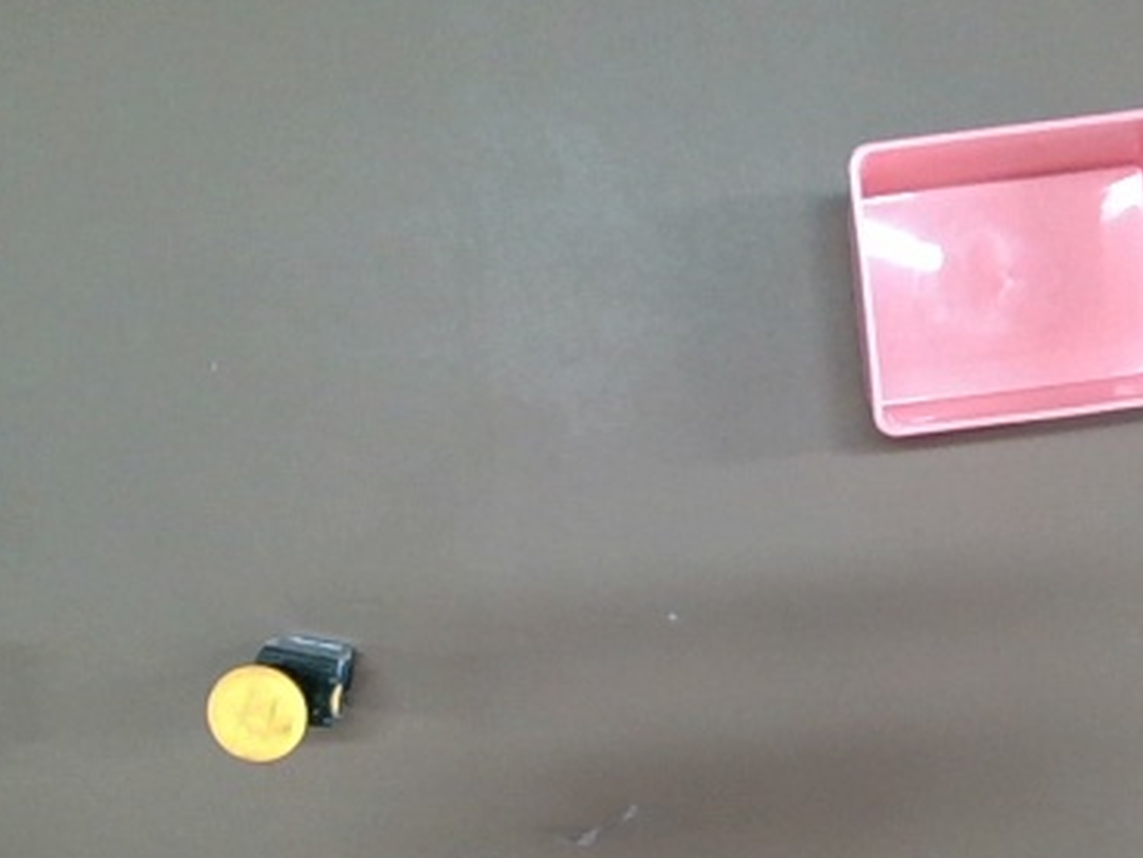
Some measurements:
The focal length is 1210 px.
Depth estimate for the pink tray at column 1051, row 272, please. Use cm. 52.2 cm
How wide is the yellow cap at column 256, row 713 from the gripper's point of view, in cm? 4.1 cm
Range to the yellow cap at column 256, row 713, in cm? 48.9 cm
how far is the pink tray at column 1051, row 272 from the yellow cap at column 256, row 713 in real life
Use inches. 15.2 in
